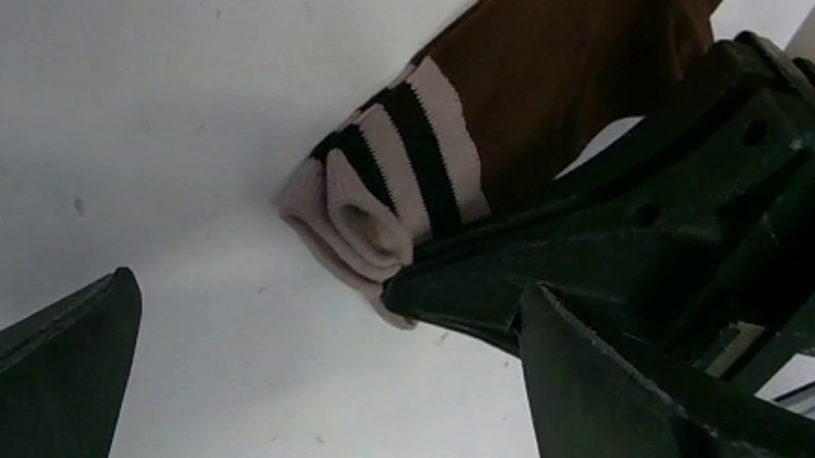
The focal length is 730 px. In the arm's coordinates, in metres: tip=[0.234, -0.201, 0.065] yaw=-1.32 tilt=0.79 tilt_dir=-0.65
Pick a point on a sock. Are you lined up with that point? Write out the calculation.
Sock: at (589, 34)
Where the gripper would land, going straight down: (201, 206)
Offset right in the picture ≈ 0.144 m
Offset up in the picture ≈ 0.030 m
Picture right, in the arm's axes = (cos(yaw), sin(yaw)) = (cos(-1.32), sin(-1.32)) = (0.248, -0.969)
Picture up, in the arm's axes = (-sin(yaw), cos(yaw)) = (0.969, 0.248)
Move = offset right × picture right + offset up × picture up = 0.144 × (0.248, -0.969) + 0.030 × (0.969, 0.248) = (0.065, -0.132) m
Target = tip + move = (0.234, -0.201) + (0.065, -0.132) = (0.299, -0.333) m
Length of the move = √(0.065² + (-0.132)²) = 0.147 m
Lined up (within 0.02 m)? 0.147 ≥ 0.02, so no
